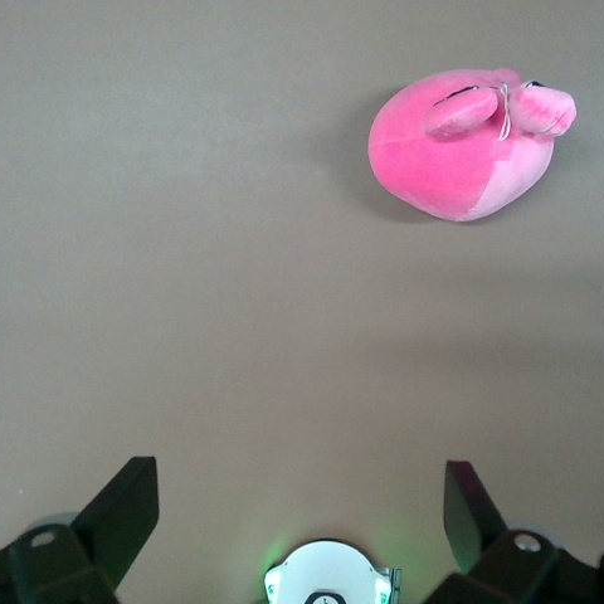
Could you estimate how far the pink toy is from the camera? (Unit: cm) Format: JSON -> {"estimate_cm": 44.0}
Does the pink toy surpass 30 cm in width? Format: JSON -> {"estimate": false}
